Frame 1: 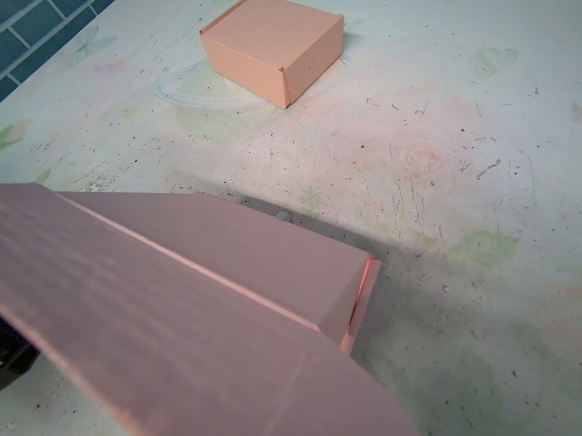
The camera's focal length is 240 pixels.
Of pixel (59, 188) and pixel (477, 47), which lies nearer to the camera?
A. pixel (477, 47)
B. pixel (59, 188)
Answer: A
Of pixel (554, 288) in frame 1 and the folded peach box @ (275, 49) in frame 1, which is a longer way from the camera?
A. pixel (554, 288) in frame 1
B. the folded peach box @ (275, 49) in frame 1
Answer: B
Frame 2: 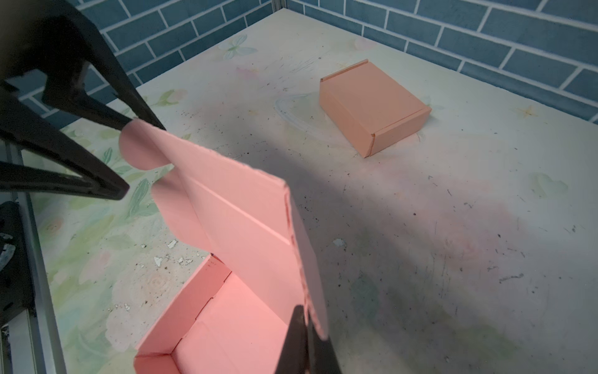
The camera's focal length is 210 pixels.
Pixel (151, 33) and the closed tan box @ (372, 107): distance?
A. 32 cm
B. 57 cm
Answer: B
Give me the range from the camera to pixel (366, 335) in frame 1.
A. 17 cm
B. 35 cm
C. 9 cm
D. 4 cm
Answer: A
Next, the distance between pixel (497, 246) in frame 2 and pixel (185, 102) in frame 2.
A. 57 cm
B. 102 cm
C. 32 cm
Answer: A
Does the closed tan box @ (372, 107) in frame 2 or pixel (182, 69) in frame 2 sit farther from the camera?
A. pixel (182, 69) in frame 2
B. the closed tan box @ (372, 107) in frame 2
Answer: A
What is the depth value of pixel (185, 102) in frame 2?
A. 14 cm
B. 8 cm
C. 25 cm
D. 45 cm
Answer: D
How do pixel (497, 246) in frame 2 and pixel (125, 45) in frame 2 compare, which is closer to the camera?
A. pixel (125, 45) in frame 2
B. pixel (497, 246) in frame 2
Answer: B
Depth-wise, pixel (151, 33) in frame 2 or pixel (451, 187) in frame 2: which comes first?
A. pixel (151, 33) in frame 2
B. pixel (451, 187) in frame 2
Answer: B
